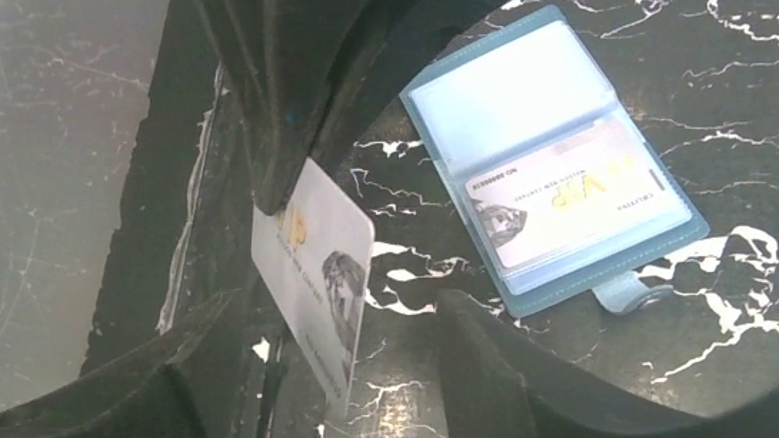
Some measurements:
The light-blue card holder located at (512,102) is roughly 4.0 in across.
Measured from the camera, the light-blue card holder located at (512,102) is 13.6 in away.
